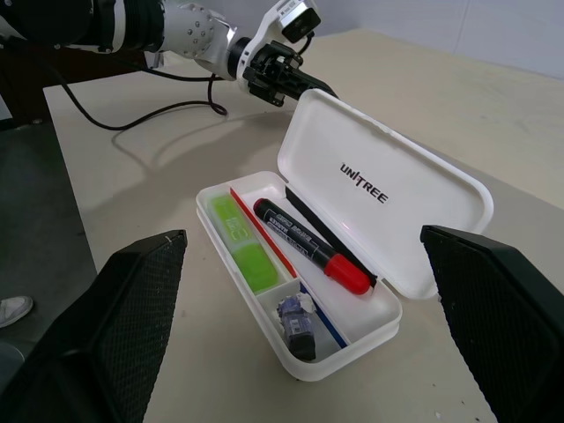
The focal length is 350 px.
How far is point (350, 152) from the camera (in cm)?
27.7
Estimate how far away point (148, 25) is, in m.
0.33
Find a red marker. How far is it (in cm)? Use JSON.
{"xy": [337, 268], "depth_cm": 25.2}
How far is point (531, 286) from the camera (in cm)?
6.3
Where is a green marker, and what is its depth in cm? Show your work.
Location: (253, 262)
Endpoints: (228, 250), (254, 235)
Apparent size = √((254 - 228)² + (250 - 235)²) = 30 px
Physical size ≈ 2.4 cm
Distance = focal length · physical size / apparent size = 350 · 2.4 / 30 = 28.0 cm
